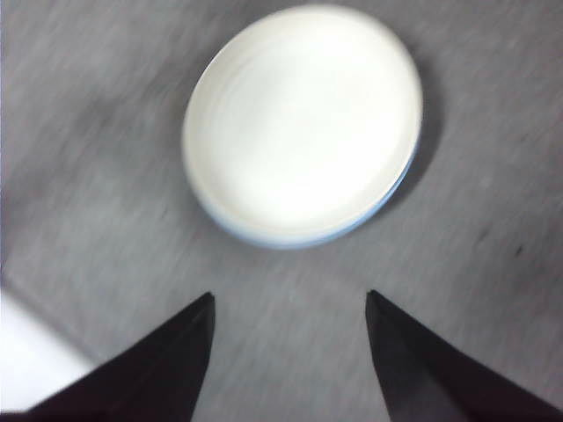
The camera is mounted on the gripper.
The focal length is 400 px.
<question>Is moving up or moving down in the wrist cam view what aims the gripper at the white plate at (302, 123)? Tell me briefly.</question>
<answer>Up, as the camera sees it.</answer>
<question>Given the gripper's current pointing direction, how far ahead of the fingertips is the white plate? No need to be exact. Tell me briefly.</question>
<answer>Roughly 252 millimeters ahead of the tips.</answer>
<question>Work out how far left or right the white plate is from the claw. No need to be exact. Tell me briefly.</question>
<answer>12 millimeters to the right or so.</answer>
